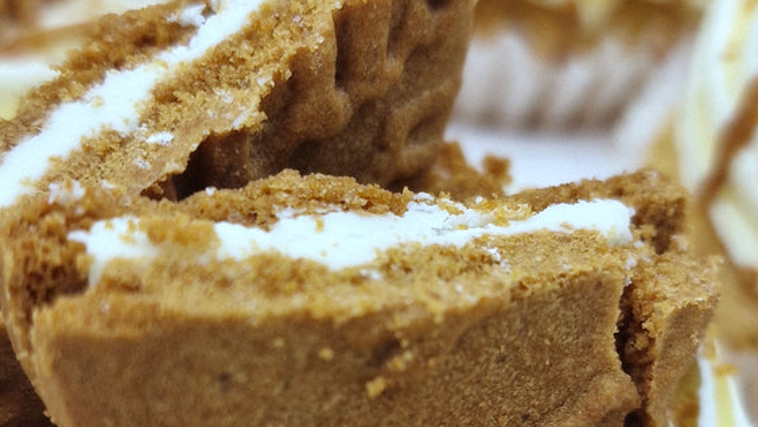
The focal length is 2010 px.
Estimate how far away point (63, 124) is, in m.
0.135
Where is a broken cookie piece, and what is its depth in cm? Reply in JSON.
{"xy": [346, 350], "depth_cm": 12.0}
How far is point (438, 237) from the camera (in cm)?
13.0
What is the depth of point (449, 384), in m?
0.125
